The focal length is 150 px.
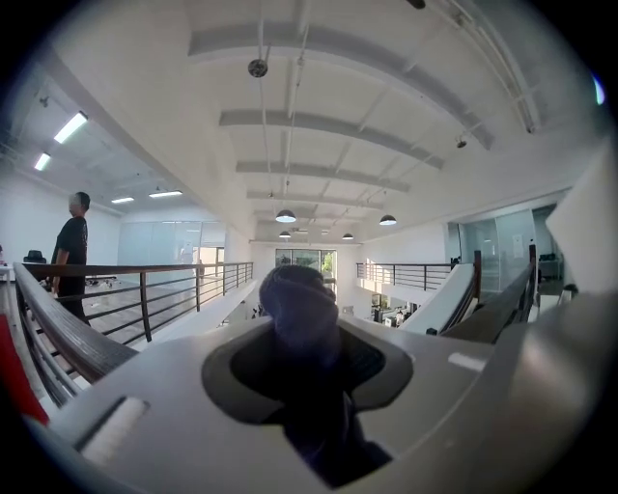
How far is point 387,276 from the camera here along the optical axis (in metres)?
4.475

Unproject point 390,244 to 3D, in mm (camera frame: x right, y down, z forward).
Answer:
(2793, -132, 4474)

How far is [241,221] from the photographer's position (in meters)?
3.799

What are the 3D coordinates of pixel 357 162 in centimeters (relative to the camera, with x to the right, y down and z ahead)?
(106.8, -181.3, 271.1)

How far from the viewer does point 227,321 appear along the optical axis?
486.3cm

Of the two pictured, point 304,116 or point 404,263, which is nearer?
point 304,116

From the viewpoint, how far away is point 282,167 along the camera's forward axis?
2850mm

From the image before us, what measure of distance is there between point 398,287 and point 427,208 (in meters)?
2.341

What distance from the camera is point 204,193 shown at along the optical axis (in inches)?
69.95

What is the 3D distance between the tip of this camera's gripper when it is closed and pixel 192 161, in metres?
2.171

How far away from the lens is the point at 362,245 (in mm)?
6118

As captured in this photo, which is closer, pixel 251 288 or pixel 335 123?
pixel 335 123

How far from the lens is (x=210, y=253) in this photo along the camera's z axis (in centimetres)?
339.2

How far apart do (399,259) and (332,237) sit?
2.824m

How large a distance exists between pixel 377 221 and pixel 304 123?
13.272ft

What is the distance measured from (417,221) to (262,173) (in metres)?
3.951

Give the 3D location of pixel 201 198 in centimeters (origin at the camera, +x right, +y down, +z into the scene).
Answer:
(-147.6, -70.6, 171.8)

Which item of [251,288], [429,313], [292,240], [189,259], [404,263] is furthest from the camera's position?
[292,240]

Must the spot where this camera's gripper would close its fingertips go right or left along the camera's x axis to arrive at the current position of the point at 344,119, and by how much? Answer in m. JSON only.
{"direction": "right", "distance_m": 0.548}

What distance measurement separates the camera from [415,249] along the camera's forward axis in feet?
11.382

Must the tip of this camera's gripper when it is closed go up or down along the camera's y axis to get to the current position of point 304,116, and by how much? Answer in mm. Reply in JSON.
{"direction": "up", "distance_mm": 2000}

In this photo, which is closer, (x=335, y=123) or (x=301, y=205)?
(x=335, y=123)

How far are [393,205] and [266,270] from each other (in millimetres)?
5128

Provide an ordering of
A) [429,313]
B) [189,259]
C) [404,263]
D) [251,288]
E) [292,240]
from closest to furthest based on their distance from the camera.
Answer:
[429,313], [189,259], [404,263], [251,288], [292,240]

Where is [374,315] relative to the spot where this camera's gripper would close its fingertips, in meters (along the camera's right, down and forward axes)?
(3.227, 3.158, 6.185)

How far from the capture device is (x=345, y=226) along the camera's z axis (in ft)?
20.405

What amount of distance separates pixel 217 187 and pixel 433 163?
4.266m
